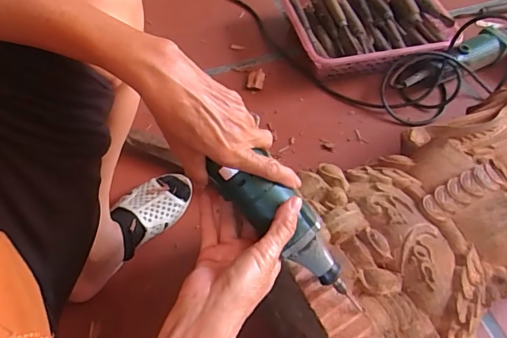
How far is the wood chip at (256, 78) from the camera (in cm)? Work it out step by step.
Edges: (259, 68), (259, 90)
Actual size ~ 4.5 cm
Size in the image = 90 - 68 = 22 px
Focal length ~ 430 px
Distance from the camera = focal length * actual size / size in the image = 430 * 4.5 / 22 = 88.0 cm
